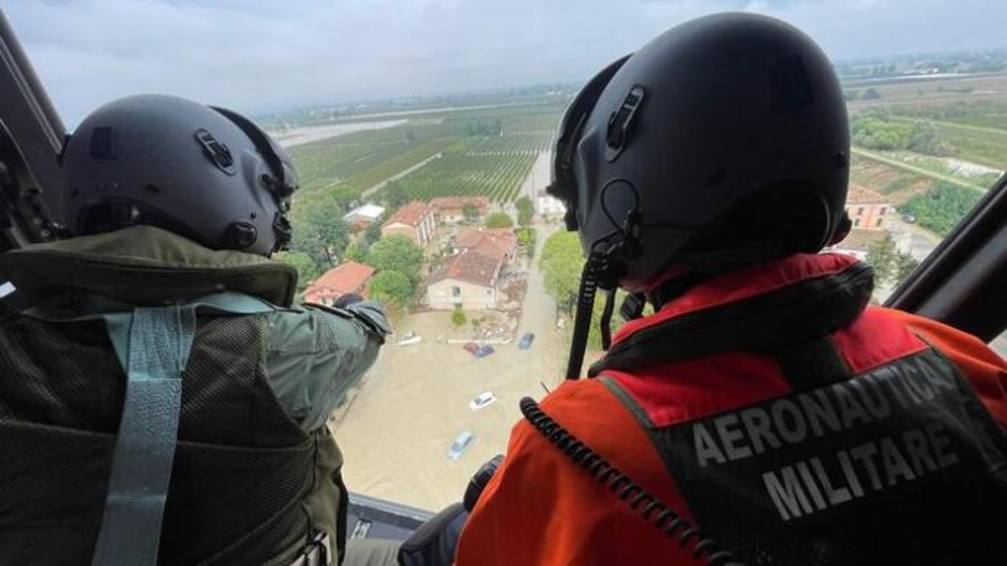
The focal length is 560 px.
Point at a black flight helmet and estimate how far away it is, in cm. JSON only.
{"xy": [706, 151], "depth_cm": 50.7}
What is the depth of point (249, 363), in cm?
60.7
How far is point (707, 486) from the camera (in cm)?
40.1
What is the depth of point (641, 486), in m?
0.406
